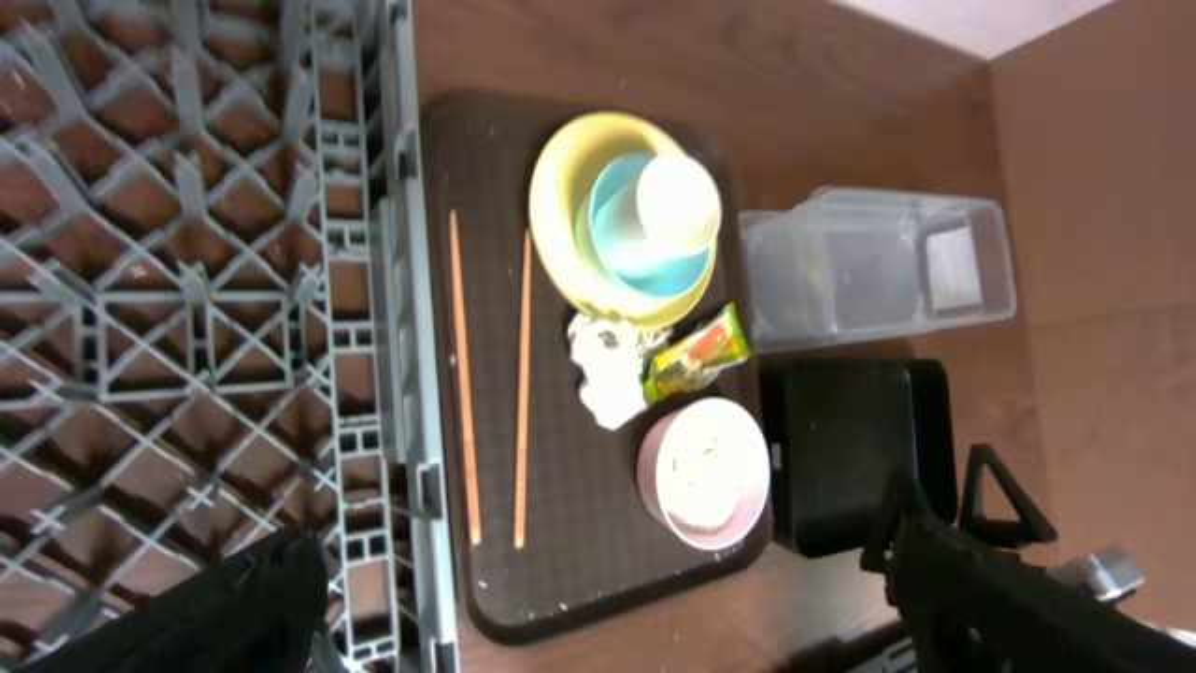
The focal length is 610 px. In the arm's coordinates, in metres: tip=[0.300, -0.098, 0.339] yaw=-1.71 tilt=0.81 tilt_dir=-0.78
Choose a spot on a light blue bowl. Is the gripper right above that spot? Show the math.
Light blue bowl: at (666, 281)
Going straight down, the gripper lands at: (314, 462)
Gap right in the picture ≈ 0.247 m
Gap up in the picture ≈ 0.145 m
Picture right, in the arm's axes = (cos(yaw), sin(yaw)) = (cos(-1.71), sin(-1.71)) = (-0.139, -0.990)
Picture up, in the arm's axes = (-sin(yaw), cos(yaw)) = (0.990, -0.139)
Move = gap right × picture right + gap up × picture up = 0.247 × (-0.139, -0.990) + 0.145 × (0.990, -0.139) = (0.109, -0.265) m
Goal = tip + move = (0.300, -0.098) + (0.109, -0.265) = (0.409, -0.363) m
Length of the move = √(0.109² + (-0.265)²) = 0.287 m
Lined up (within 0.02 m)? 0.287 ≥ 0.02, so no
